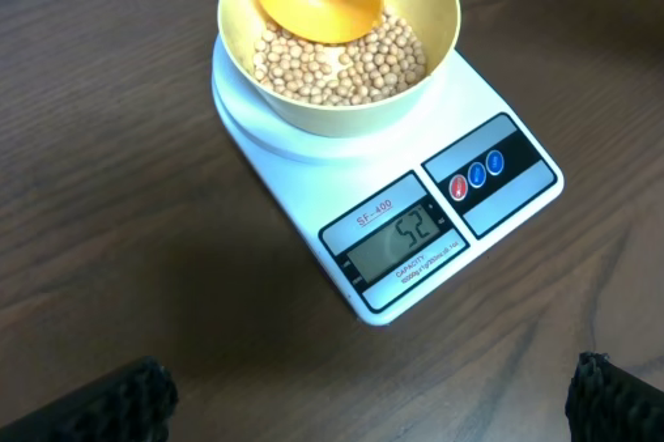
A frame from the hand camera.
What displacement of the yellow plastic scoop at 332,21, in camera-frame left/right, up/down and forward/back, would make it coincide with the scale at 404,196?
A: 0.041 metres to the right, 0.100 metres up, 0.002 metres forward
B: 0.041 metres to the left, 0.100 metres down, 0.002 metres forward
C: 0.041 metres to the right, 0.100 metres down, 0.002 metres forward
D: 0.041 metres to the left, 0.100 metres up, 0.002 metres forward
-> C
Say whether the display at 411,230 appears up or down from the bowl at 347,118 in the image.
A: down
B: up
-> A
